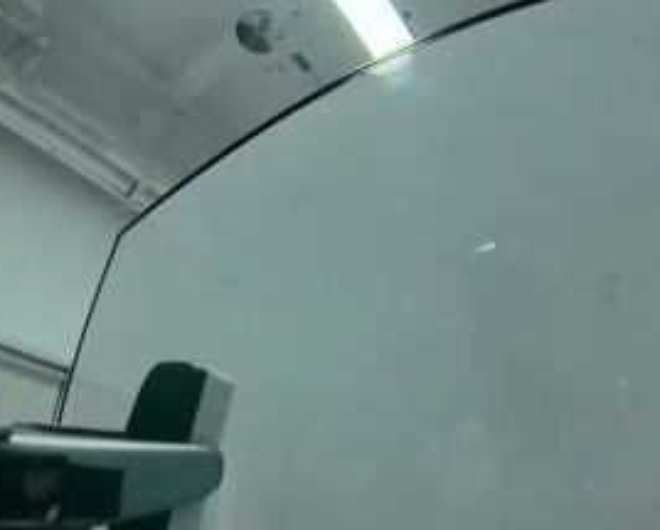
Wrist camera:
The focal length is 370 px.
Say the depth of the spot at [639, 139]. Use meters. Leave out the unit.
0.216
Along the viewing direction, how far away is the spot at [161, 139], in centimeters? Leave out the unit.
257.8
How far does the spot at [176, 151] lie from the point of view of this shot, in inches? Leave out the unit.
104.9
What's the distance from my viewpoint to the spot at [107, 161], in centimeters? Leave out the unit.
199.0
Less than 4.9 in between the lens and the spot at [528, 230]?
No
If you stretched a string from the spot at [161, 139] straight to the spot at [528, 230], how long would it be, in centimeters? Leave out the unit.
283.2
